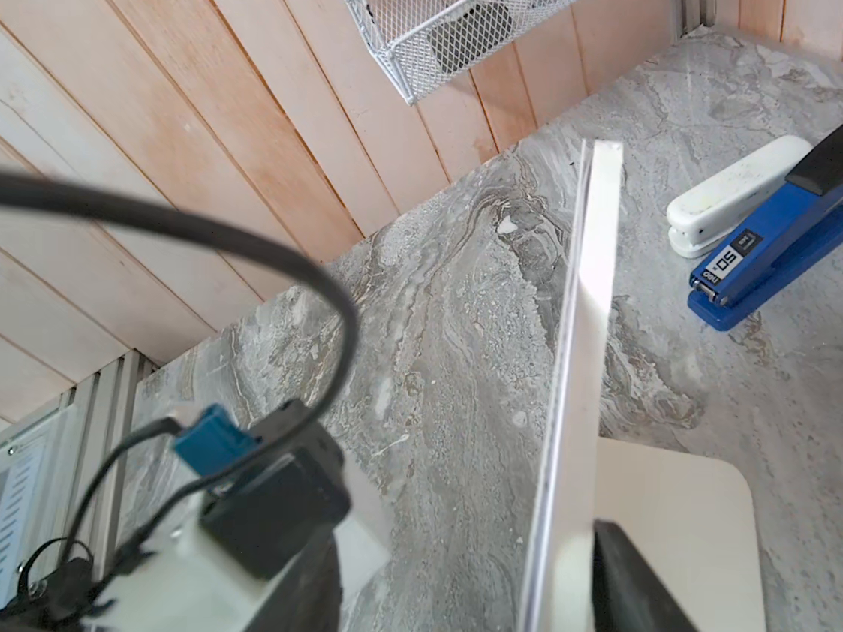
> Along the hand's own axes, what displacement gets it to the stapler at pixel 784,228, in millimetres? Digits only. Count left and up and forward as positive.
[-191, -30, 226]
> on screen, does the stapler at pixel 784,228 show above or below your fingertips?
above
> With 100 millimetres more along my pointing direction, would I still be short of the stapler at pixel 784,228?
yes
